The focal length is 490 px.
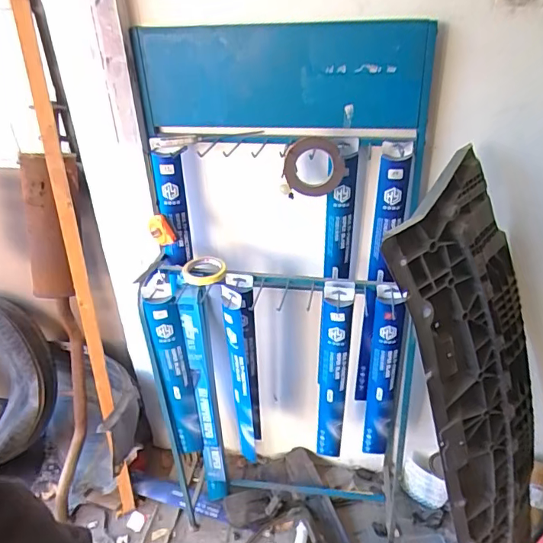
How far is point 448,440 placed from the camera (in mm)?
1078

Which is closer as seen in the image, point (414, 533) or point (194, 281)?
point (194, 281)

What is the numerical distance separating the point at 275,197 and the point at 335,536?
1.03 m

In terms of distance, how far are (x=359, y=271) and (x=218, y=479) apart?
802 mm

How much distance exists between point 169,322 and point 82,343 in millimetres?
605

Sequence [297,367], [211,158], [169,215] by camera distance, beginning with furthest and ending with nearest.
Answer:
[297,367] > [169,215] > [211,158]

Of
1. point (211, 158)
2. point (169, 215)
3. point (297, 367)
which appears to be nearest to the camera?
point (211, 158)

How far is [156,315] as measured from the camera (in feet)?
3.53

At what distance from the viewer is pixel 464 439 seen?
109.3cm

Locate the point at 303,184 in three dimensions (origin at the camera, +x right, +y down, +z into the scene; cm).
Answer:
(6.9, -18.4, 104.2)

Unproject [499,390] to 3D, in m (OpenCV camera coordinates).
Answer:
(0.520, 0.273, 1.118)

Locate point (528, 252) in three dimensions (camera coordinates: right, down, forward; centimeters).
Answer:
(60.7, -4.4, 115.7)

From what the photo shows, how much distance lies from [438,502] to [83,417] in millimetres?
1143

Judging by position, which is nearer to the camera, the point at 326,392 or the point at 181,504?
the point at 326,392

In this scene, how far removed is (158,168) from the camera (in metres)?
1.05

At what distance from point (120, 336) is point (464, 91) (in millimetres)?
1257

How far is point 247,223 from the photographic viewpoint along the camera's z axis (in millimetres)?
1169

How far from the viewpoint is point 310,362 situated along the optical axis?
1392 mm

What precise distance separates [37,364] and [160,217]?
0.86m

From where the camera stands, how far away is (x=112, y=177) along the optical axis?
116.5cm

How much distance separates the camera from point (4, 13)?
1.03 meters

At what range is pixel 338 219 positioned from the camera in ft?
3.58

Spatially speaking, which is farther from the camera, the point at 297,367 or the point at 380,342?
the point at 297,367
